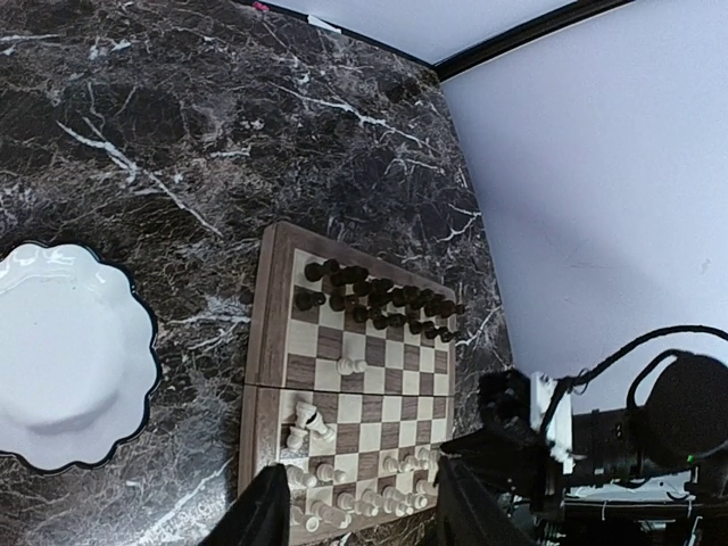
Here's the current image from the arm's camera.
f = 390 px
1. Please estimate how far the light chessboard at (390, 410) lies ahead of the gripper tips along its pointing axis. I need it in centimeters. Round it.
24 cm
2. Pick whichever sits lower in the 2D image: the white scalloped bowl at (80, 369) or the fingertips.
the fingertips
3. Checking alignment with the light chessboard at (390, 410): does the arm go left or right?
right
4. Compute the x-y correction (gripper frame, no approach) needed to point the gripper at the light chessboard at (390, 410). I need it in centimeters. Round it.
right 3 cm, down 20 cm
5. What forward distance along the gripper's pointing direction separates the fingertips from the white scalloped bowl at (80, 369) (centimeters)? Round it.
10 cm
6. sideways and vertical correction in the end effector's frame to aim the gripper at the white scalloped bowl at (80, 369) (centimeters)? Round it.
left 19 cm, down 6 cm
